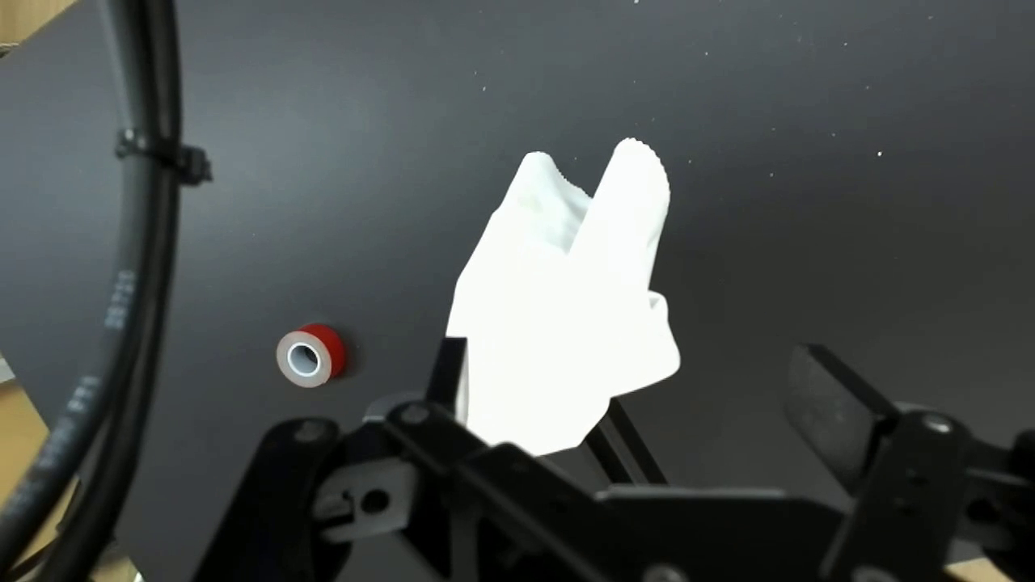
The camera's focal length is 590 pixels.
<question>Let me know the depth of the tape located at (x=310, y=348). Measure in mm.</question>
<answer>Around 531 mm</answer>
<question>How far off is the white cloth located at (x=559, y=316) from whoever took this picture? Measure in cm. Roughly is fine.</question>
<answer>Around 22 cm</answer>
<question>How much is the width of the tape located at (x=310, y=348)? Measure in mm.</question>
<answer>Around 59 mm</answer>
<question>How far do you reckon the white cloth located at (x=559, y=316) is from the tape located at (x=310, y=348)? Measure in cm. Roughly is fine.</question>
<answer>Around 37 cm</answer>
